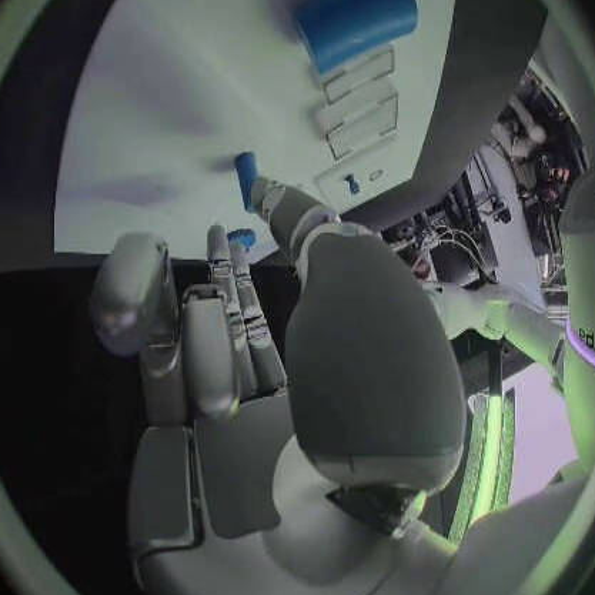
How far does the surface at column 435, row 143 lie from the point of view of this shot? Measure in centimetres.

It's 21.4 cm away.

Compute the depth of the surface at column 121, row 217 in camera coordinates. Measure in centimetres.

Roughly 13.5 cm.

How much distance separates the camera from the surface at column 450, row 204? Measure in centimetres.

Maybe 54.7 cm.

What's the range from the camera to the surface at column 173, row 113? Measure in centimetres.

Depth: 8.6 cm.

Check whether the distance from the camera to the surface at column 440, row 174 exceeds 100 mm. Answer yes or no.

Yes.

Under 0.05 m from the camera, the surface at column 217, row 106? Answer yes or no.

No.

